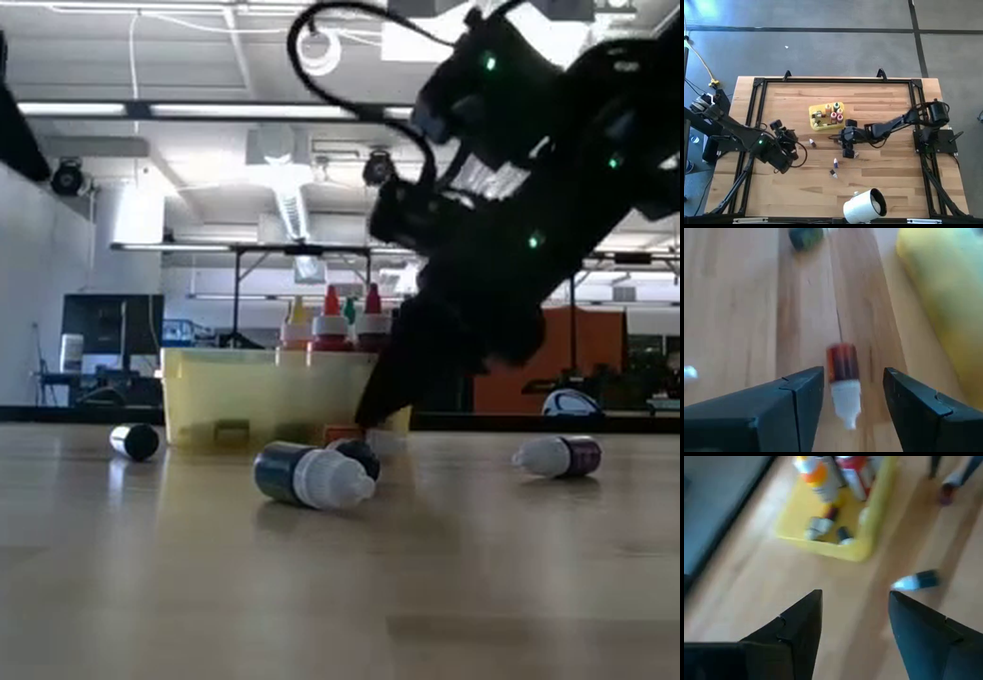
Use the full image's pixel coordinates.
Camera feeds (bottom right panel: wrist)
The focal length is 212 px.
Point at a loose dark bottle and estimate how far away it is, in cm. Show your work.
Pixel: (916, 581)
Endpoints: (891, 587), (938, 576)
Apparent span = √((938 − 891)² + (587 − 576)²) = 48 px
Actual span ≈ 5.7 cm
Depth = focal length × actual span / apparent span = 212 × 5.7 / 48 = 25.2 cm
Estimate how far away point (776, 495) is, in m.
0.431
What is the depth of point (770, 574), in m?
0.358
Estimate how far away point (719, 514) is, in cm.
197.1
